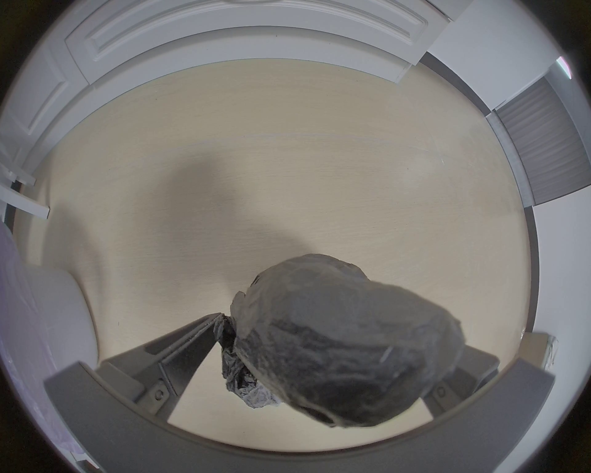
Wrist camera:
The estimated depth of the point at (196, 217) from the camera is 17 cm.
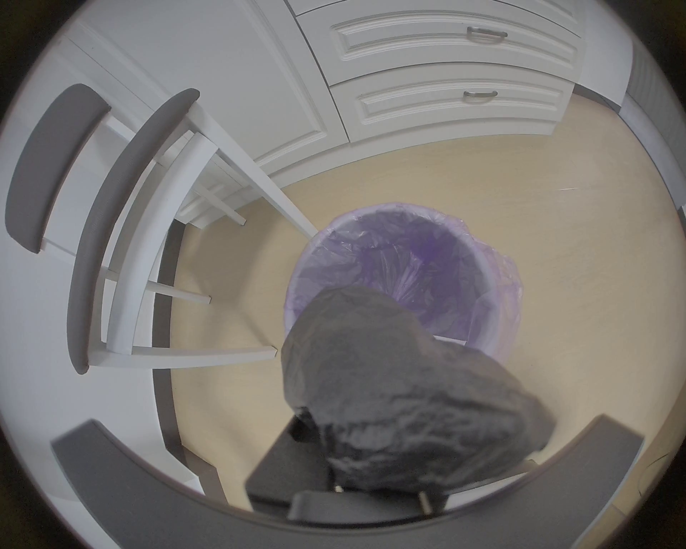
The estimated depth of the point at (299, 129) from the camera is 42 cm.
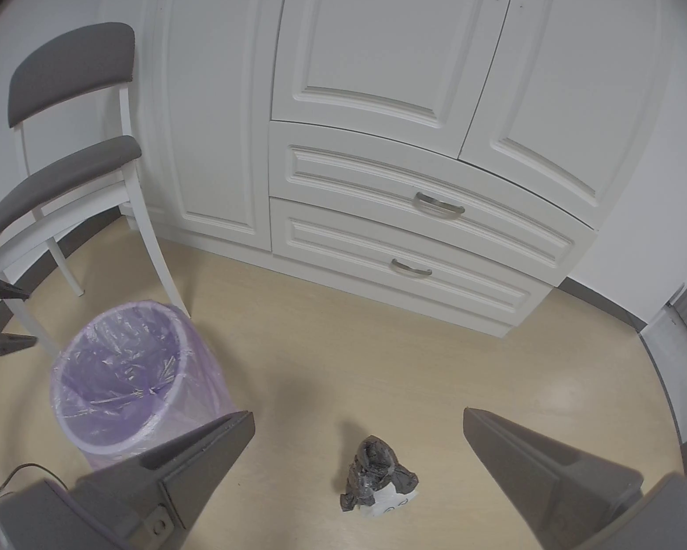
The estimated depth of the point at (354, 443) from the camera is 38 cm.
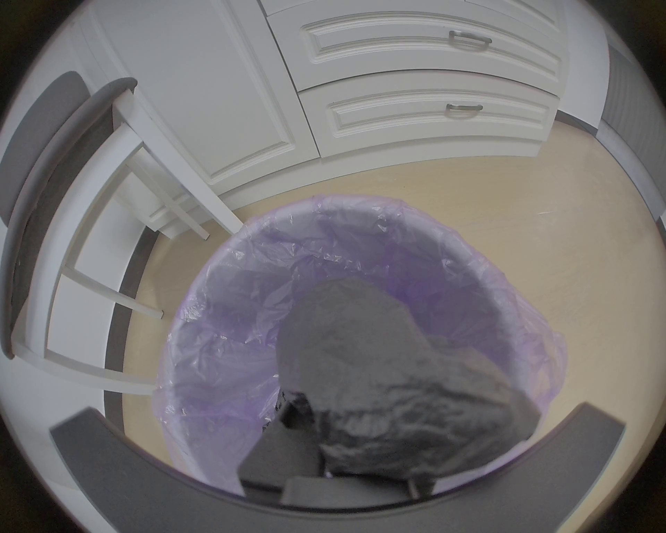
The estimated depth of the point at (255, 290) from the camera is 15 cm.
